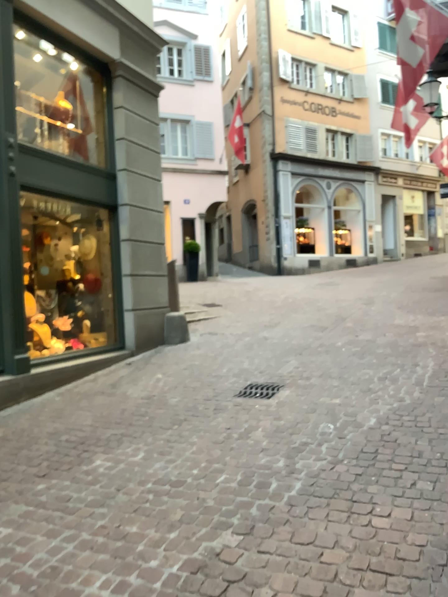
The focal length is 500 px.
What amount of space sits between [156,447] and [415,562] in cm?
193

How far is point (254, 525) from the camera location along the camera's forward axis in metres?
2.38

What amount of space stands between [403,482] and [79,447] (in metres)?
2.20

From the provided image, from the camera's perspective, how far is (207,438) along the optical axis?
359cm

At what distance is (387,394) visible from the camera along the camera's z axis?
4.20 m

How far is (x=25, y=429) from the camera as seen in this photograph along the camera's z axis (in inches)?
161

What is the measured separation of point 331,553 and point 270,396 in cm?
234

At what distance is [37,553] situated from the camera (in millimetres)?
2326

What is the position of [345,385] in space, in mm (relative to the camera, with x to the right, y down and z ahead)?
(1111, 844, 4570)

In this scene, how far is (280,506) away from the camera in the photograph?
8.32ft

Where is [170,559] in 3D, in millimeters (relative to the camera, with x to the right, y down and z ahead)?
(-228, 1160, 2178)

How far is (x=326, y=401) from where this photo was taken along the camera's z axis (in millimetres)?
4176

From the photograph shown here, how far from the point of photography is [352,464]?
116 inches

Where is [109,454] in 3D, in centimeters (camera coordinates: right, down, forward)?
(-77, 111, 343)

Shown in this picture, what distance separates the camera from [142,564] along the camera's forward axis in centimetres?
217
